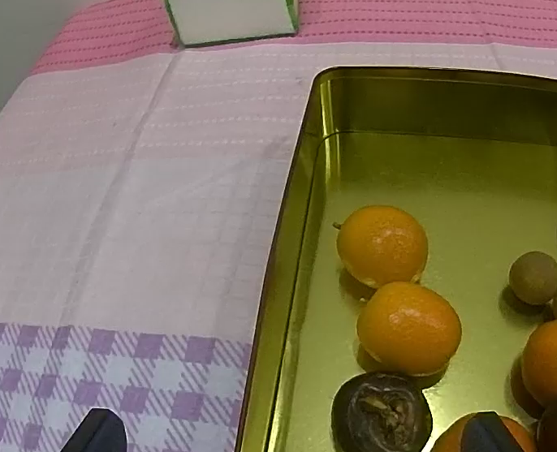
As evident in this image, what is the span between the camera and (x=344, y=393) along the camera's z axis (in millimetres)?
175

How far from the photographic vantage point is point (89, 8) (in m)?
0.493

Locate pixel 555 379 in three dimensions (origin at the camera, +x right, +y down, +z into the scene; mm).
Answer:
(103, 55, 159)

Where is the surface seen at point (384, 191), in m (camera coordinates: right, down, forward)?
(0.055, -0.019, 0.258)

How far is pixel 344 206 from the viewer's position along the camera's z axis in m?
0.255

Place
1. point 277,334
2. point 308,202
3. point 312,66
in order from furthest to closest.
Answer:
1. point 312,66
2. point 308,202
3. point 277,334

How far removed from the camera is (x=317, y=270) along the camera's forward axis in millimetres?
234

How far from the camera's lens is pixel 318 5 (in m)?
0.407

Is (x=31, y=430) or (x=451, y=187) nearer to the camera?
(x=31, y=430)

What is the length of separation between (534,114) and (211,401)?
22.5 cm

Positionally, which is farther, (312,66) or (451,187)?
(312,66)

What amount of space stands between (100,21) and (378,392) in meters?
0.454

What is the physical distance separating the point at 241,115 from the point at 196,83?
6.0 centimetres

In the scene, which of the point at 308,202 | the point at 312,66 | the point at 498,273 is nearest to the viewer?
the point at 498,273

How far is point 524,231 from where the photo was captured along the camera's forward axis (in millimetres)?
230

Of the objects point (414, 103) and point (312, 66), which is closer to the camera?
point (414, 103)

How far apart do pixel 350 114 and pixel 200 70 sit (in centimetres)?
14.2

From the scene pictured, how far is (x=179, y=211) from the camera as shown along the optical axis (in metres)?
0.272

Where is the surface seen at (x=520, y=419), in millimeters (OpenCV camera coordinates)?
(99, 77, 174)

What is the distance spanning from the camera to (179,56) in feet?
1.256

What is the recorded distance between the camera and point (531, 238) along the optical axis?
0.746 feet

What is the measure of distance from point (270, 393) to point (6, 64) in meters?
0.601

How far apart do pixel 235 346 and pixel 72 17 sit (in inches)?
17.87
